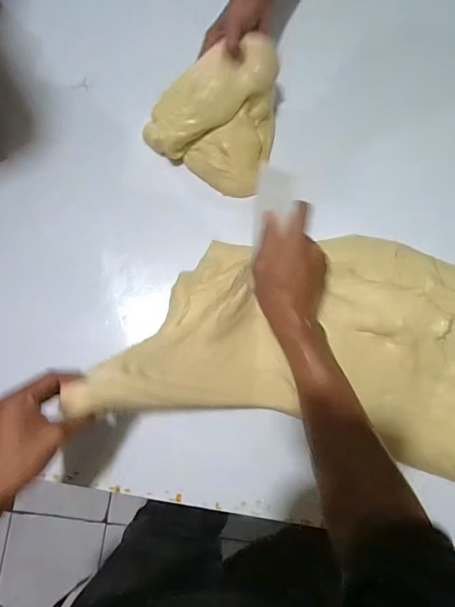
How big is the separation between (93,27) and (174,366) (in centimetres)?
70.3

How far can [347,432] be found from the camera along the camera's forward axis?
1.263 ft

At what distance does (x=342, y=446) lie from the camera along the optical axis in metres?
0.39

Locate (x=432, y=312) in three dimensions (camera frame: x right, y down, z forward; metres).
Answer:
(0.260, 0.011, 0.512)

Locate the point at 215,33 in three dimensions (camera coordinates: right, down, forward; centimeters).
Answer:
(-1.7, -37.5, 56.0)

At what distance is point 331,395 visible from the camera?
1.306 ft

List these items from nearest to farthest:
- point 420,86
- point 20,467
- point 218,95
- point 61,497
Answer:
point 20,467 → point 218,95 → point 420,86 → point 61,497

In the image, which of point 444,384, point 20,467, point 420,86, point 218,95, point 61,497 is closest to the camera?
point 20,467

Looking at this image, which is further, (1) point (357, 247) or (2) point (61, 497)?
(2) point (61, 497)

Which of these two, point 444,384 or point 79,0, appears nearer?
point 444,384

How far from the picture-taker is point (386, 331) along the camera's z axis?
0.51 m

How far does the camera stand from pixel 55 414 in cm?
42.9

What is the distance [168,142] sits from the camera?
0.59 metres

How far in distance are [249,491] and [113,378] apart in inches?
10.77

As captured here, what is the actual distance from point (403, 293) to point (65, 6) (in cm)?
78.6

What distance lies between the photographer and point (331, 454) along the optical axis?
0.39 m

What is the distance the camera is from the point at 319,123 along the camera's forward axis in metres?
0.70

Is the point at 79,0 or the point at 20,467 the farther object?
the point at 79,0

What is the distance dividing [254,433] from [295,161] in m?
0.47

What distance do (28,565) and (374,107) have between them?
1.56 meters

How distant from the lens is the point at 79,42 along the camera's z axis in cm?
78.8

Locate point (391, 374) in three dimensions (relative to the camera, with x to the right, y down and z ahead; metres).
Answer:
(0.211, 0.092, 0.521)
